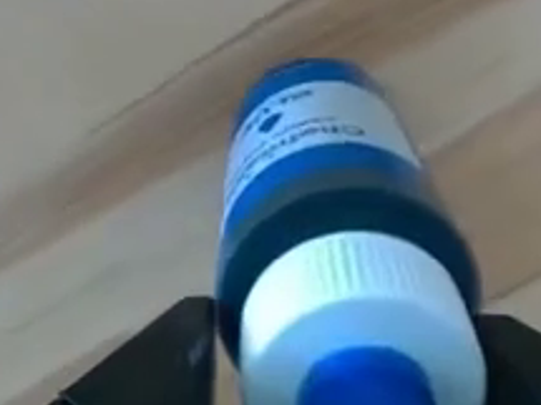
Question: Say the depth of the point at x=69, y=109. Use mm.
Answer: 174 millimeters

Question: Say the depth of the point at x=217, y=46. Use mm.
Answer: 169 millimeters

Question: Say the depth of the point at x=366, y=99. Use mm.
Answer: 141 millimeters

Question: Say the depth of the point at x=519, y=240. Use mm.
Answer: 186 millimeters

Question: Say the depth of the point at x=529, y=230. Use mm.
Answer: 185 millimeters

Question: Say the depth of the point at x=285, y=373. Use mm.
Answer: 84 millimeters

